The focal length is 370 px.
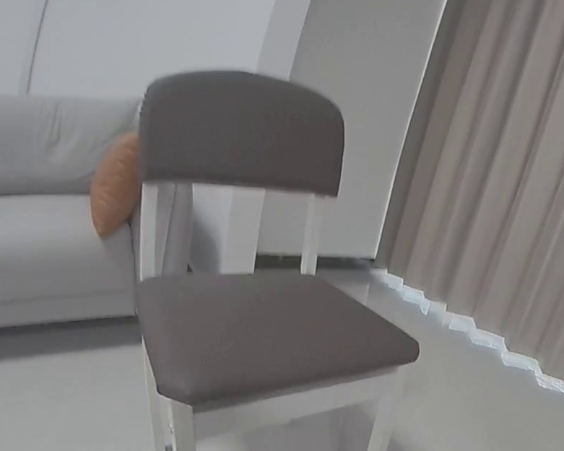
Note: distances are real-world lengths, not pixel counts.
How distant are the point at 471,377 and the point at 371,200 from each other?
1394mm

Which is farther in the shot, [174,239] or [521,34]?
[521,34]

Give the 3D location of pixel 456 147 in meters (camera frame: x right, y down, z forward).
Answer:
(0.919, -0.476, 1.983)

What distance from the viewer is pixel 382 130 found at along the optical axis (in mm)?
2307

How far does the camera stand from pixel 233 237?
1.370 meters

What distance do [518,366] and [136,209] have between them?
5.351 ft

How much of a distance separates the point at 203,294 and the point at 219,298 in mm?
27

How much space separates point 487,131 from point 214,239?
1414 millimetres

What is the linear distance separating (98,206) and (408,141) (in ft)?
6.125

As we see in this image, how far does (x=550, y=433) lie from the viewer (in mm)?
892

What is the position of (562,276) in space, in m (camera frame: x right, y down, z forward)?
(1.198, 0.156, 1.323)

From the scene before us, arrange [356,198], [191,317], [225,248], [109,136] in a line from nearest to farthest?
[191,317]
[225,248]
[109,136]
[356,198]

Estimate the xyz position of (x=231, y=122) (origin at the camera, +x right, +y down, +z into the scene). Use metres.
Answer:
(-0.093, -0.181, 0.705)

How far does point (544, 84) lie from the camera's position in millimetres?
1554

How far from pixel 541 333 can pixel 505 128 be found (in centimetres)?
103.8

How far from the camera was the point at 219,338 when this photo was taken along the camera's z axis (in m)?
0.481

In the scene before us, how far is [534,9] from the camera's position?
163.4 centimetres

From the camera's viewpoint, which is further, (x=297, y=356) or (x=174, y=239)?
(x=174, y=239)

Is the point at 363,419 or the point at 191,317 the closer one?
the point at 191,317

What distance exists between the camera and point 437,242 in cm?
202.4

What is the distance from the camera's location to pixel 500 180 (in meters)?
1.679

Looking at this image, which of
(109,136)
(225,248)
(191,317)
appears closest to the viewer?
(191,317)

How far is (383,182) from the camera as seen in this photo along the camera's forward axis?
2.411 metres
